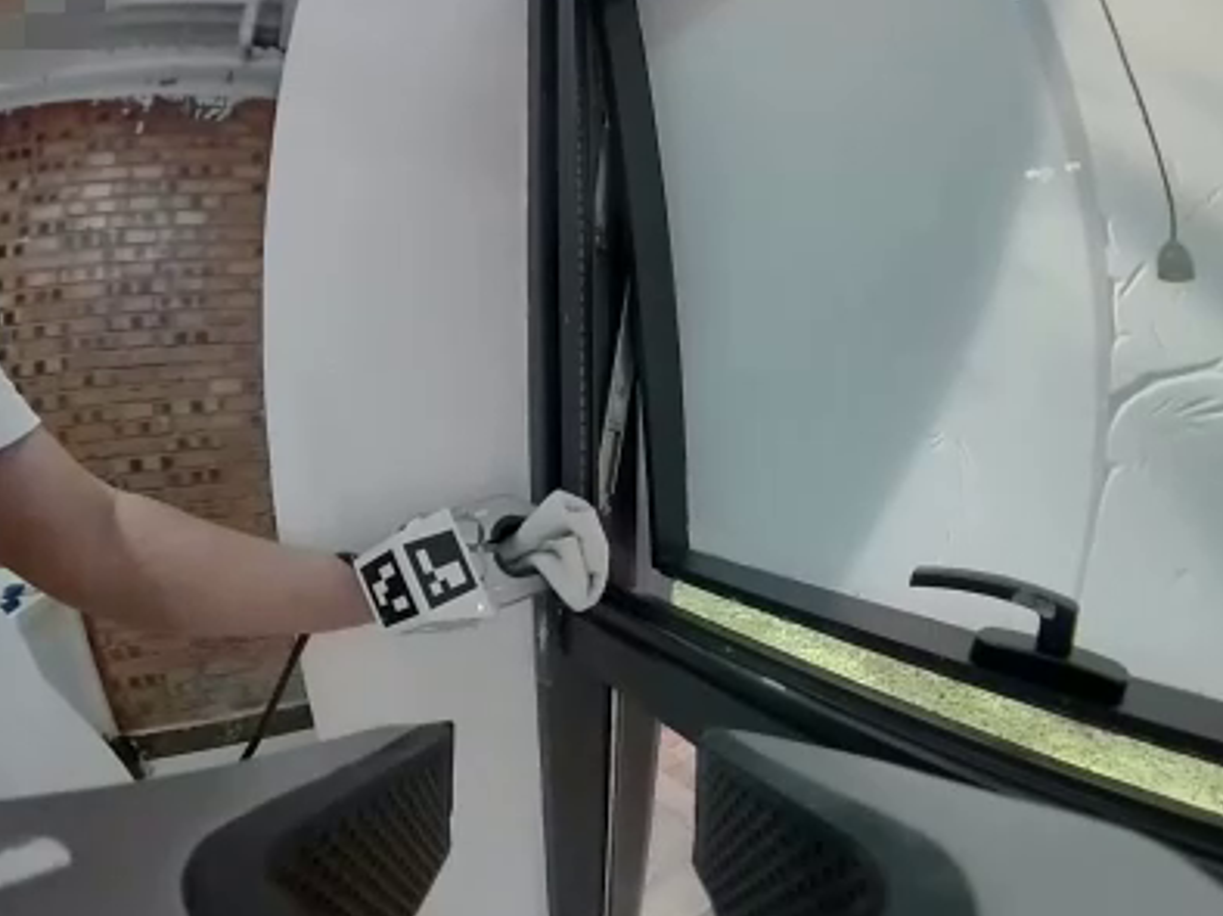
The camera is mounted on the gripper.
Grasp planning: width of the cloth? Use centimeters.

8.7 cm.

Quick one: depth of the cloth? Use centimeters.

40.0 cm.

